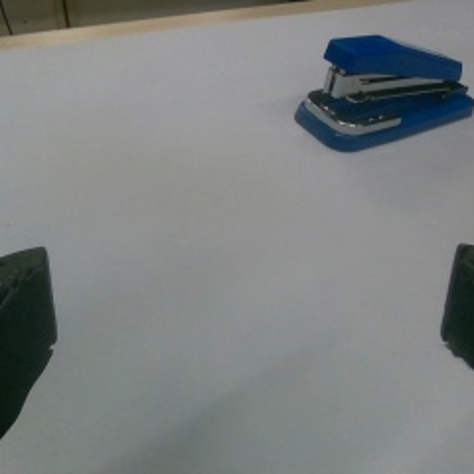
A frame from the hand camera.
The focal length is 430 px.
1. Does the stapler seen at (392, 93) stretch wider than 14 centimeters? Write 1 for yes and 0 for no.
0
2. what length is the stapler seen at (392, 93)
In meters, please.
About 0.117 meters, I think.
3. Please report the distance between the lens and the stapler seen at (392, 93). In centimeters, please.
28.2 centimeters.
